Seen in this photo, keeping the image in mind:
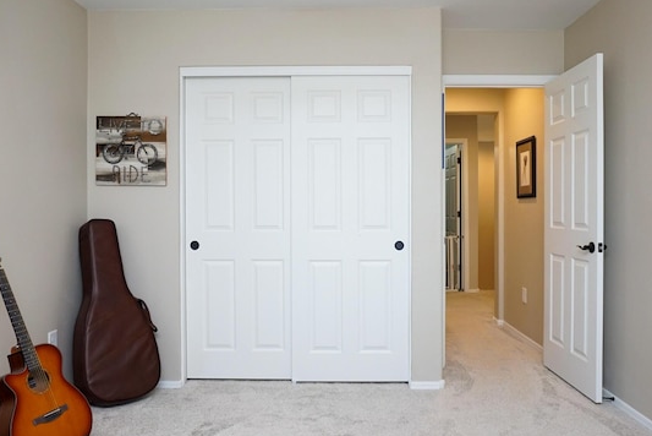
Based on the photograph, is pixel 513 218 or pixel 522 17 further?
pixel 513 218

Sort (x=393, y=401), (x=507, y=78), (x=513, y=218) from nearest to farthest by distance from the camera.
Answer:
(x=393, y=401) → (x=507, y=78) → (x=513, y=218)

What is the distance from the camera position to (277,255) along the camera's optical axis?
2960mm

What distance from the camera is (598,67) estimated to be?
2498 mm

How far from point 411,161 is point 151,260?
1851mm

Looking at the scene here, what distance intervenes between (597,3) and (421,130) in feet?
4.54

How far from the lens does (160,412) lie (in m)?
2.55

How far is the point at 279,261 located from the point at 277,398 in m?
0.87

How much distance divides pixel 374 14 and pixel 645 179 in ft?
6.22

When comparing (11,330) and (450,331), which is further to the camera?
(450,331)

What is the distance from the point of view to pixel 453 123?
644 cm

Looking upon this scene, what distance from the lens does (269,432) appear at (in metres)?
2.27

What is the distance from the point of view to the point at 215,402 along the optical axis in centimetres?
266

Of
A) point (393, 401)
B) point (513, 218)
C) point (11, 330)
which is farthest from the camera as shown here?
point (513, 218)

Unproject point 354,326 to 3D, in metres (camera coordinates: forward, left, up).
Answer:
(2.91, -0.19, -0.73)

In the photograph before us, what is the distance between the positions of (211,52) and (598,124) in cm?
246

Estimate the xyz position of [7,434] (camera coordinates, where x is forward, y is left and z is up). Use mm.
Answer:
(1694, 1213, -826)

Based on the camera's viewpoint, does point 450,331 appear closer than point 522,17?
No

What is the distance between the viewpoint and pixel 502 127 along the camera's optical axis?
4333 mm

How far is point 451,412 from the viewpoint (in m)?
2.47

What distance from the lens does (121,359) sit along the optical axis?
2634 millimetres

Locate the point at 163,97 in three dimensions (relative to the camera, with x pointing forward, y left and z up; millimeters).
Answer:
(2912, 1076, 798)

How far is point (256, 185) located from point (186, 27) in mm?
1134
